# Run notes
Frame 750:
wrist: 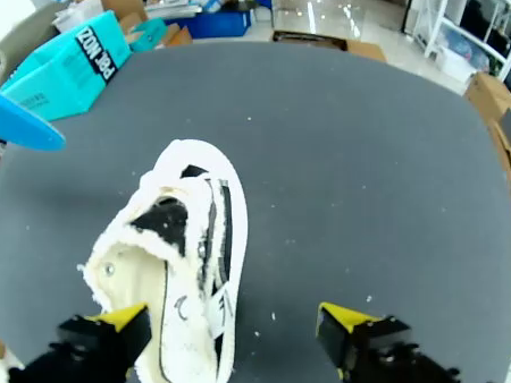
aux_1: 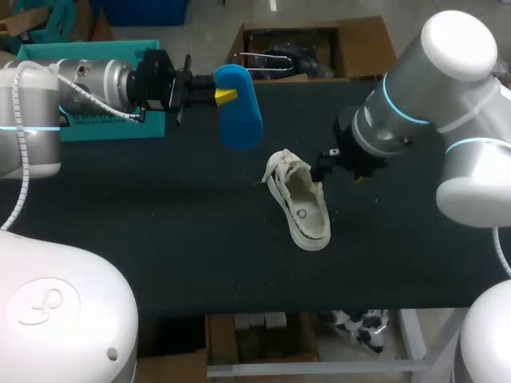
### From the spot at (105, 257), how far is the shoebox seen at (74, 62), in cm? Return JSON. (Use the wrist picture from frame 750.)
{"result_cm": 41}

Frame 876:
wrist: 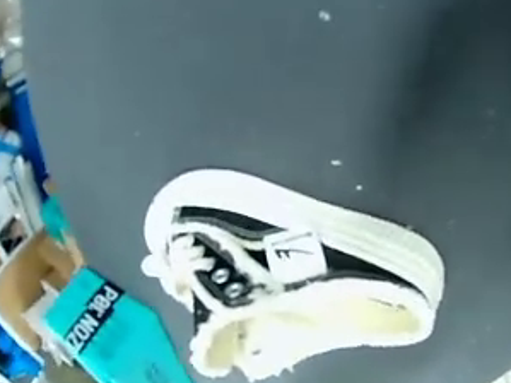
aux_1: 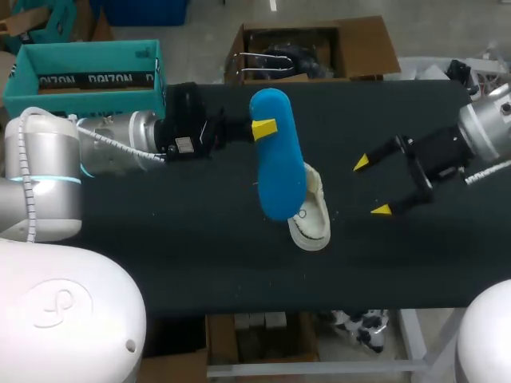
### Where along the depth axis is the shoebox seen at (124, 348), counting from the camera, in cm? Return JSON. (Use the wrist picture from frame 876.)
{"result_cm": 55}

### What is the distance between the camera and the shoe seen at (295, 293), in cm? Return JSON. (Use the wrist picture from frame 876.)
{"result_cm": 20}

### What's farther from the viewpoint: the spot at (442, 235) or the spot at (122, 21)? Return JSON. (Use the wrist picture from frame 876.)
{"result": "spot at (122, 21)"}

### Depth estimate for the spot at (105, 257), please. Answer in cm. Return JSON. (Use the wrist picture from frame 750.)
{"result_cm": 13}

